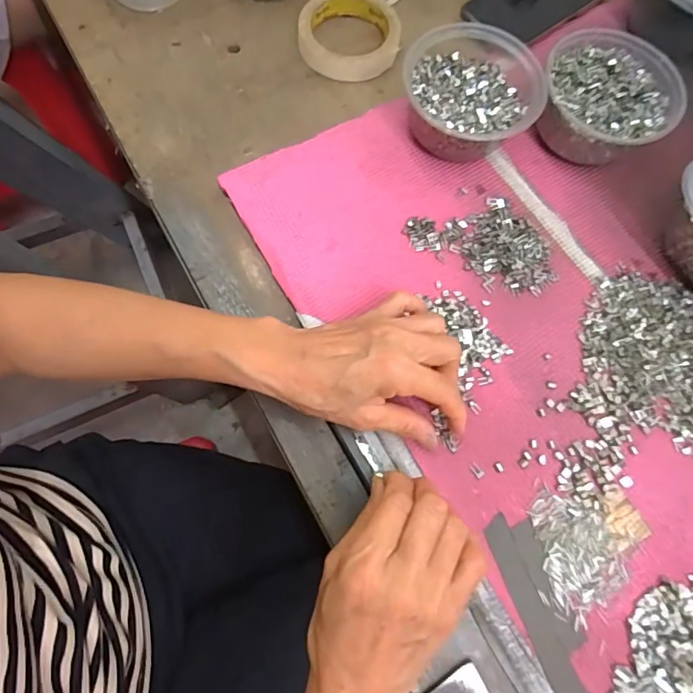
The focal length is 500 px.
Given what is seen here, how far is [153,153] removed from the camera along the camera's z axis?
0.42m

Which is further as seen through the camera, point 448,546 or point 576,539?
point 576,539

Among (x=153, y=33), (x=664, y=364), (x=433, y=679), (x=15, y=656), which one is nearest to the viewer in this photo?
(x=15, y=656)

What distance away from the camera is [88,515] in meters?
0.42

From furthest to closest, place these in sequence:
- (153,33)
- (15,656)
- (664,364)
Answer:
1. (153,33)
2. (664,364)
3. (15,656)

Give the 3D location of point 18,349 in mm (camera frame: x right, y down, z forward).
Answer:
(-214, 1, 315)

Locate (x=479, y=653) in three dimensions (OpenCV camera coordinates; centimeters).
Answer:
(8.7, 20.1, 35.1)

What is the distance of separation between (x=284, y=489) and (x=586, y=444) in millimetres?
340

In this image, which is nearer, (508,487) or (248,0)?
(508,487)

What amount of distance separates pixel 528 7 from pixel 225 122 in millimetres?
453

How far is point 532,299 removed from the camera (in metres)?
0.41

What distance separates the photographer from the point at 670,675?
0.34 m

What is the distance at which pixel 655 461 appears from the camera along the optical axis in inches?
15.08

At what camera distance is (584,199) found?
441 millimetres

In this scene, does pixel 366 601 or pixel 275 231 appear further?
pixel 275 231

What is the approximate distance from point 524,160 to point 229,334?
0.31 meters

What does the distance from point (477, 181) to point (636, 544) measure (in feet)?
0.99

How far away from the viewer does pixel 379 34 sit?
493 mm

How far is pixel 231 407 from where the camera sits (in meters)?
1.07

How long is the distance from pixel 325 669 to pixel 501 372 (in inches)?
9.03

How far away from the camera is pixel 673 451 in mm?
386

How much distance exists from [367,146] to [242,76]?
5.55 inches

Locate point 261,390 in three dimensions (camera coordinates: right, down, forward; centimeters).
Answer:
(-5.5, 2.7, 32.1)
